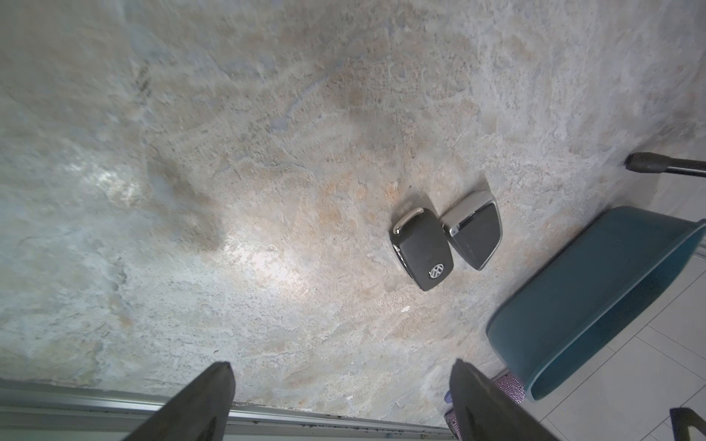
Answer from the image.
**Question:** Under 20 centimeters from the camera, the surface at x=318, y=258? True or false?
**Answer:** true

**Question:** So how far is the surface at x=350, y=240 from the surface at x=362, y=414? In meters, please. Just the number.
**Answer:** 0.23

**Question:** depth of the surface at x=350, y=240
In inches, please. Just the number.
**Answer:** 6

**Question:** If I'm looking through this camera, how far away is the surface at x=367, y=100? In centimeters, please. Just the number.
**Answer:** 12

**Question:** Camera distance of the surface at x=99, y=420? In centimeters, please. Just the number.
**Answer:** 13

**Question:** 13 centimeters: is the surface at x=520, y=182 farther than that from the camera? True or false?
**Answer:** true

